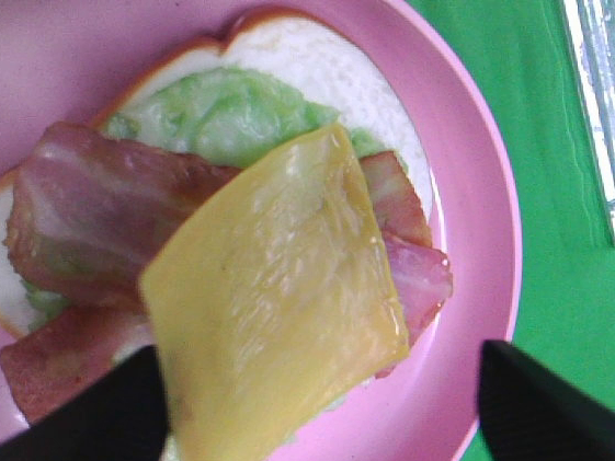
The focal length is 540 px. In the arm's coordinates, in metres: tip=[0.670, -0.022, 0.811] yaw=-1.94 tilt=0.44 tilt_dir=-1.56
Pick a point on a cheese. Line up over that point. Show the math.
Cheese: pixel (277, 318)
Where the gripper would land: (280, 337)
Gap right in the image ~ -0.001 m
Gap up in the image ~ 0.006 m
Image right, in the arm's axes = (cos(yaw), sin(yaw)) = (cos(-1.94), sin(-1.94)) = (-0.361, -0.933)
Image up, in the arm's axes = (-sin(yaw), cos(yaw)) = (0.933, -0.361)
Move = gap right * image right + gap up * image up = -0.001 * (-0.361, -0.933) + 0.006 * (0.933, -0.361) = (0.006, -0.001) m
New position = tip + move = (0.670, -0.022) + (0.006, -0.001) = (0.676, -0.023) m
Distance to move = sqrt(0.006**2 + (-0.001)**2) = 0.006 m
Lined up already (within 0.02 m)? 0.006 < 0.02, so yes
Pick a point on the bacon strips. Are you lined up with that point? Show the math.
Bacon strips: pixel (95, 214)
Where the gripper would land: (280, 337)
Gap right in the image ~ -0.043 m
Gap up in the image ~ 0.034 m
Image right, in the arm's axes = (cos(yaw), sin(yaw)) = (cos(-1.94), sin(-1.94)) = (-0.361, -0.933)
Image up, in the arm's axes = (-sin(yaw), cos(yaw)) = (0.933, -0.361)
Move = gap right * image right + gap up * image up = -0.043 * (-0.361, -0.933) + 0.034 * (0.933, -0.361) = (0.047, 0.028) m
New position = tip + move = (0.670, -0.022) + (0.047, 0.028) = (0.717, 0.006) m
Distance to move = sqrt(0.047**2 + 0.028**2) = 0.055 m
Lined up (within 0.02 m)? 0.055 >= 0.02, so no
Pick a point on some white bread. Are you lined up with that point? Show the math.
White bread: pixel (320, 67)
Where the gripper would land: (280, 337)
Gap right in the image ~ 0.021 m
Gap up in the image ~ 0.073 m
Image right, in the arm's axes = (cos(yaw), sin(yaw)) = (cos(-1.94), sin(-1.94)) = (-0.361, -0.933)
Image up, in the arm's axes = (-sin(yaw), cos(yaw)) = (0.933, -0.361)
Move = gap right * image right + gap up * image up = 0.021 * (-0.361, -0.933) + 0.073 * (0.933, -0.361) = (0.061, -0.046) m
New position = tip + move = (0.670, -0.022) + (0.061, -0.046) = (0.731, -0.068) m
Distance to move = sqrt(0.061**2 + (-0.046)**2) = 0.076 m
Lined up (within 0.02 m)? 0.076 >= 0.02, so no
